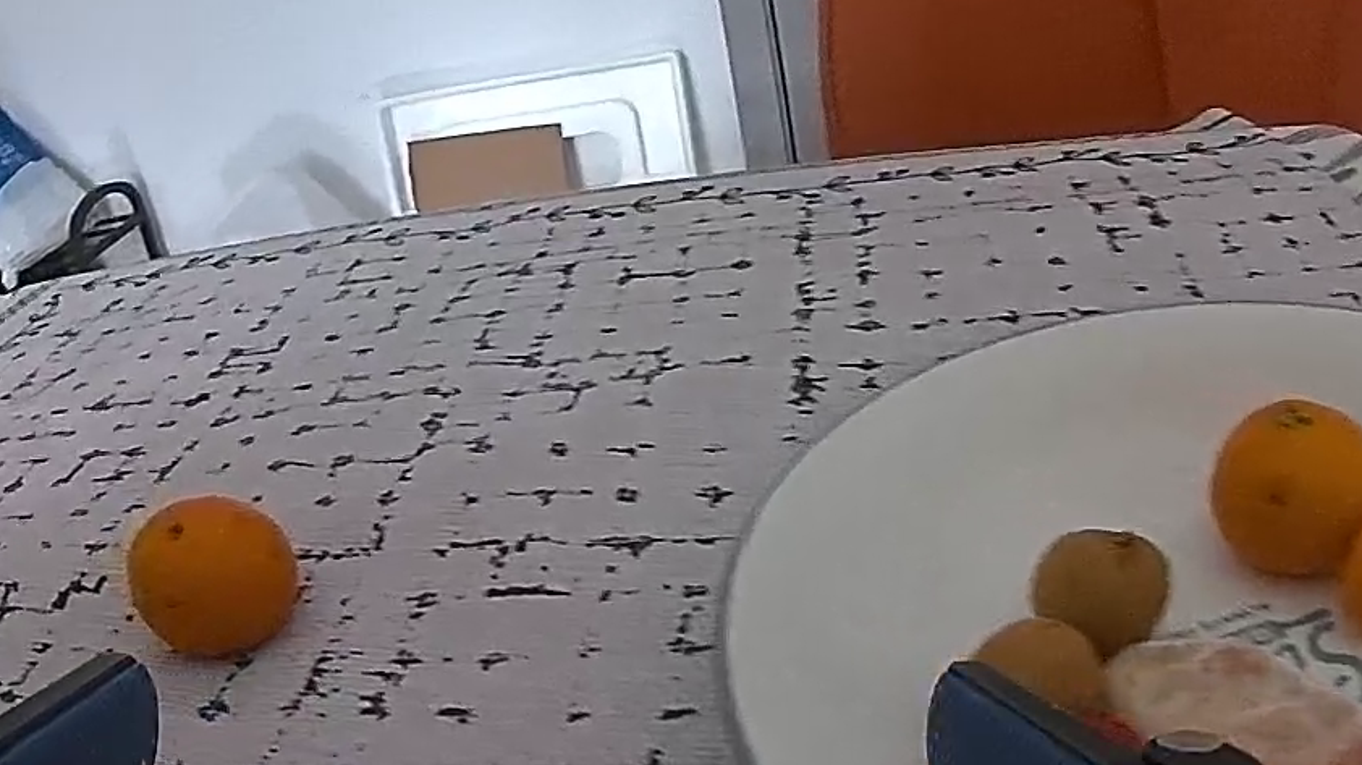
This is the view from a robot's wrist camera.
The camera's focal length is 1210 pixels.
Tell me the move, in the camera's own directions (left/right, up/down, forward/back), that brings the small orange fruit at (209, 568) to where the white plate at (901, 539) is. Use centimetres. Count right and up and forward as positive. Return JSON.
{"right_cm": 15.1, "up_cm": 1.2, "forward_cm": -4.1}

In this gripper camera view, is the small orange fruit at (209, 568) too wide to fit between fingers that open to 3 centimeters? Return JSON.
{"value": true}

